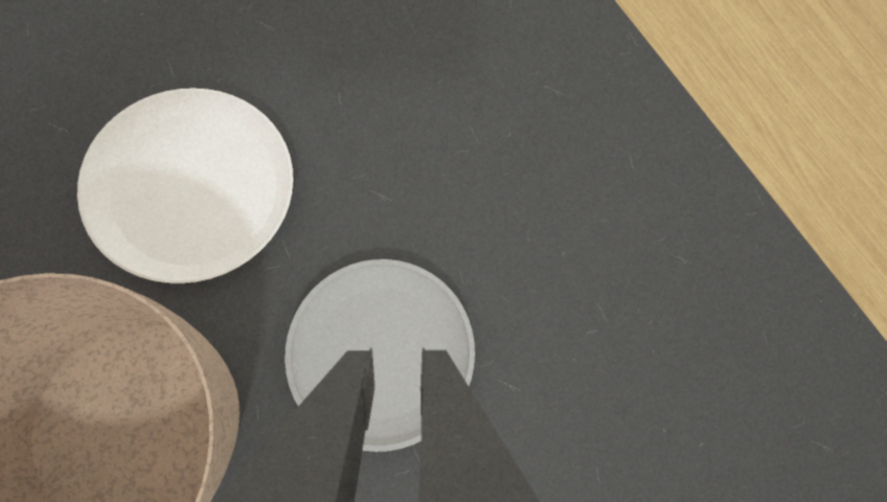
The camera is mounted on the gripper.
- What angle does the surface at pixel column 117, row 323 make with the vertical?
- 15 deg.
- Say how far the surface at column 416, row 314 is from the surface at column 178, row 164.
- 0.221 m.
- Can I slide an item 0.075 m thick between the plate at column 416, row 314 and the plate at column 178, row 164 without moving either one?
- No.
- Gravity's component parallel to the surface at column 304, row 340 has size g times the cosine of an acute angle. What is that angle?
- 63 deg.
